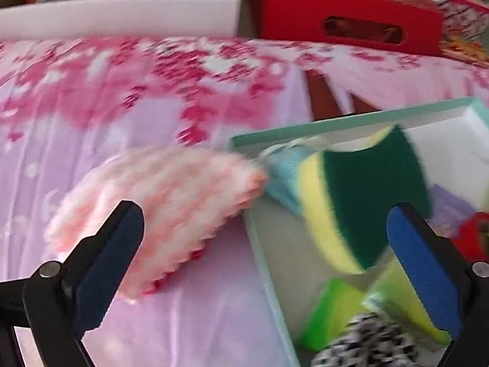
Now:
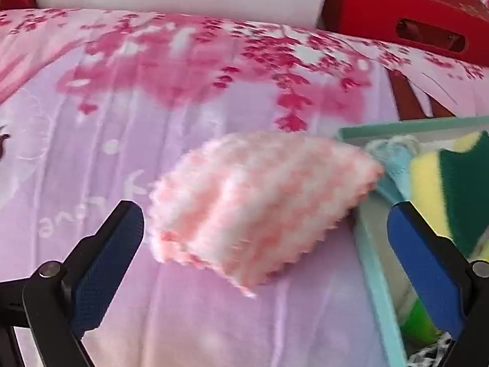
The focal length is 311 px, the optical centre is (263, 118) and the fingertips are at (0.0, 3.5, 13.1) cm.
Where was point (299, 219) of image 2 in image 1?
[171, 230]
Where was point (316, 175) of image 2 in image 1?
[188, 186]
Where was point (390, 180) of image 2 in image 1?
[283, 185]
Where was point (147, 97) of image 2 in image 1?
[63, 121]
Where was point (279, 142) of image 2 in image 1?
[158, 156]
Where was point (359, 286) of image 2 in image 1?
[257, 294]
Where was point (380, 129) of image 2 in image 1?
[281, 133]
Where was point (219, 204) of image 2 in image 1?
[93, 216]
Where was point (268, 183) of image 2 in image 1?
[136, 196]
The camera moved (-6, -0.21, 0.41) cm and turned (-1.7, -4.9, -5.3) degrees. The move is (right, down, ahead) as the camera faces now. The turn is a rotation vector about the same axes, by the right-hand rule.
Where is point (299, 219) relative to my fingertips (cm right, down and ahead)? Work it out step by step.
Match in image 1: (171, 230)
Lens distortion: too large to triangulate
Depth by eye ≈ 15.3 cm
Right of the camera ≈ 1.9 cm
Down from the camera ≈ 5.2 cm
Offset = (right, down, depth) − fingertips = (1.9, 5.2, 15.3) − (0.0, 3.5, 13.1) = (1.9, 1.7, 2.2) cm
If I closed now, would that point be between the fingertips? no
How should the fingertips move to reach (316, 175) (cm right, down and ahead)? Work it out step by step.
Match in image 1: (188, 186)
Lens distortion: small
Without the rotation = (188, 186) rotated by (1.7, 4.9, 5.3) degrees = (211, 169)
Shift in x = 211 − 316 = -105 px
Pixels from centre = 211 − 263 = -52 px
Depth = (focal length × move right − pixels from centre × move ahead) / shift = (311 × (-6) − (-52) × 0.41) / (-105) = (-1866 − (-21.32)) / (-105) = -1844.68 / (-105) = 17.6 cm
Right of the camera = (x − centre x) × depth / focal length = (316 − 263) × 17.6 / 311 = 3.0 cm
Down from the camera = (y − centre y) × depth / focal length = (175 − 118) × 17.6 / 311 = 3.2 cm
Offset = (right, down, depth) − fingertips = (3.0, 3.2, 17.6) − (0.0, 3.5, 13.1) = (3.0, -0.3, 4.5) cm
If I closed now, would that point be between the fingertips? no
